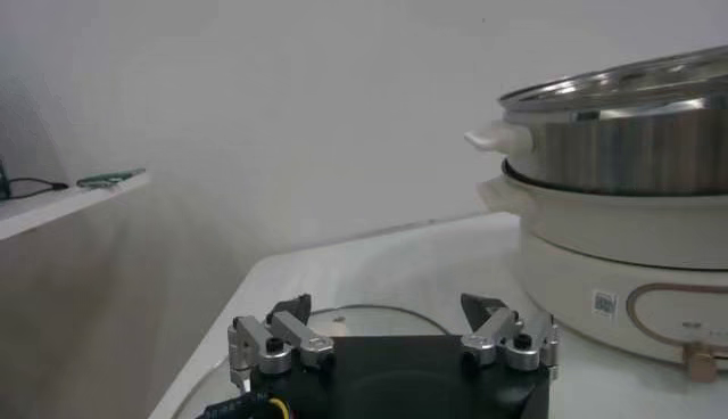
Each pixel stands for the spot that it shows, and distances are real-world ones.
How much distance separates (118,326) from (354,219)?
0.564 meters

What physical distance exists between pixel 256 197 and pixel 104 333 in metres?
0.472

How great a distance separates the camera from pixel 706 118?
0.729 feet

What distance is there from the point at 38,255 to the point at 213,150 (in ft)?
1.442

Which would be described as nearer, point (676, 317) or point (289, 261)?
point (676, 317)

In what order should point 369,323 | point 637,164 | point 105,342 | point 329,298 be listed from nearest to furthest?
point 637,164 < point 369,323 < point 329,298 < point 105,342

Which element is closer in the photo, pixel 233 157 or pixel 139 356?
pixel 233 157

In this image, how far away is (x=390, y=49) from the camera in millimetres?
614

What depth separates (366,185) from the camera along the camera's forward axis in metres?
0.689

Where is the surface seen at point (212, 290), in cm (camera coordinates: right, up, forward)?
(-31.9, -15.9, 76.4)

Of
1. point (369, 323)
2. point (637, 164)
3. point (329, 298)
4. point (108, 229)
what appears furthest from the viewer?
point (108, 229)

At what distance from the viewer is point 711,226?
0.789ft

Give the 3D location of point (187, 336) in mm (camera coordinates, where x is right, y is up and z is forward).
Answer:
(-388, -264, 798)

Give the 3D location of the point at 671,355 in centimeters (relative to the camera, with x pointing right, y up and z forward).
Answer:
(23.3, -10.9, 28.3)

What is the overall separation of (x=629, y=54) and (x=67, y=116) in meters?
0.977

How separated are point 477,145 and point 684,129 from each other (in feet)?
0.489

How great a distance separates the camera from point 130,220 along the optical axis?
722 millimetres

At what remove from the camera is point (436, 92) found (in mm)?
634

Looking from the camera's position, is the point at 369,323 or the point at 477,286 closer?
the point at 369,323

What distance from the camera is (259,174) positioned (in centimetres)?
68.9

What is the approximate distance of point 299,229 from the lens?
2.361 ft

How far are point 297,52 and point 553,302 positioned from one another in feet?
1.738

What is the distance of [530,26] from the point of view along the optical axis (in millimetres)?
597
